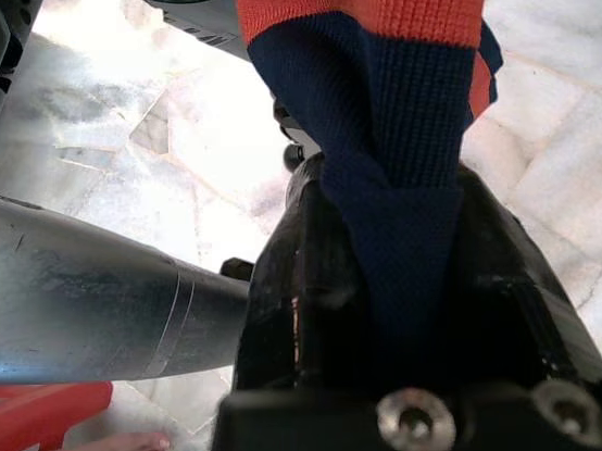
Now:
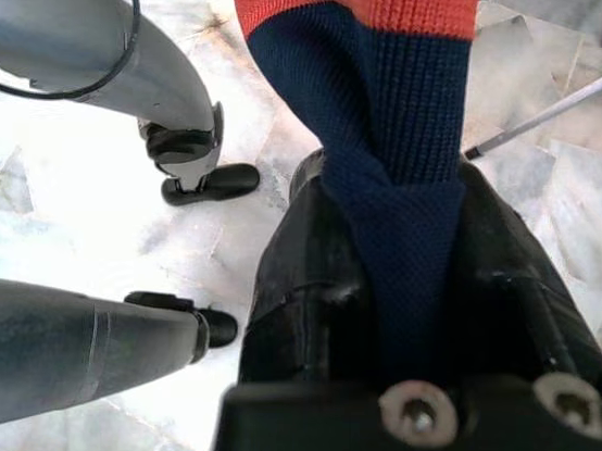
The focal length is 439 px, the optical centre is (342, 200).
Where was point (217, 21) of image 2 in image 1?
out of view
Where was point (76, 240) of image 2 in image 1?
[198, 189]
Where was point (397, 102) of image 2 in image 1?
on the gripper
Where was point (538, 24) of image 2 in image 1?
out of view
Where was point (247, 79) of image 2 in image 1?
hidden
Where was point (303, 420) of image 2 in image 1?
on the gripper
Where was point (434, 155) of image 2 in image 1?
on the gripper
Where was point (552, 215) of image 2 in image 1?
out of view
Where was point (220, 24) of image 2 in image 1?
out of view
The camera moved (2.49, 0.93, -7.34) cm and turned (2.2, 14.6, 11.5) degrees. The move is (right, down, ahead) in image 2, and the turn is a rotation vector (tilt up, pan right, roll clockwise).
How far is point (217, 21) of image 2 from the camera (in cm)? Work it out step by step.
In image 1: out of view, so can't triangulate
Estimated depth ≈ 93.8 cm
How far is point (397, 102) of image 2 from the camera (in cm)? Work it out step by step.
In image 1: it moves with the camera, so can't triangulate
Estimated depth ≈ 6.0 cm
